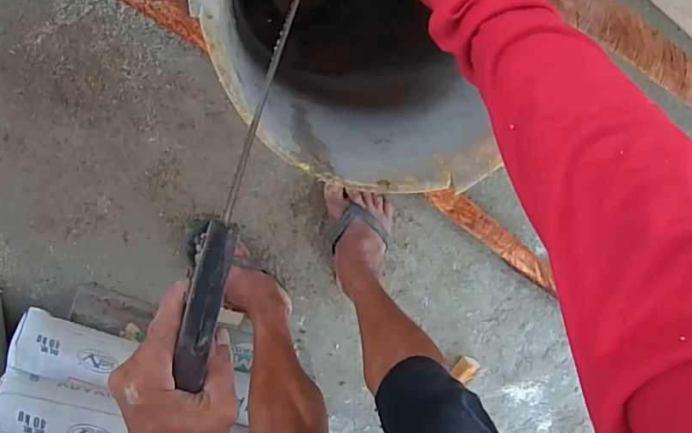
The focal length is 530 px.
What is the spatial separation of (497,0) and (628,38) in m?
0.188

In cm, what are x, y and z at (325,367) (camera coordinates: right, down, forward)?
(-4.3, 31.6, 107.6)

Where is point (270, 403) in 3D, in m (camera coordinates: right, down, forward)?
(-0.103, 0.254, 0.682)

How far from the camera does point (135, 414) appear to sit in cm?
28.9

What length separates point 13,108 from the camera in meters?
0.700

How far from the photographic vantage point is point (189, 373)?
301 millimetres

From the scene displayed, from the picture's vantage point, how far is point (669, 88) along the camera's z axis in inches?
15.93

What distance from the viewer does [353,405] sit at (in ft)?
3.734

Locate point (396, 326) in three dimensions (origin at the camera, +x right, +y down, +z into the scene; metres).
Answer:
(0.072, 0.155, 0.728)

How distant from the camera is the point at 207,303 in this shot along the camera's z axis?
288mm

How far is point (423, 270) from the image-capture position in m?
1.002

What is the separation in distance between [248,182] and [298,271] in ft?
0.648

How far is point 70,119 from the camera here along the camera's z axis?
73.7 cm

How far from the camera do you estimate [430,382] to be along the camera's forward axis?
595mm
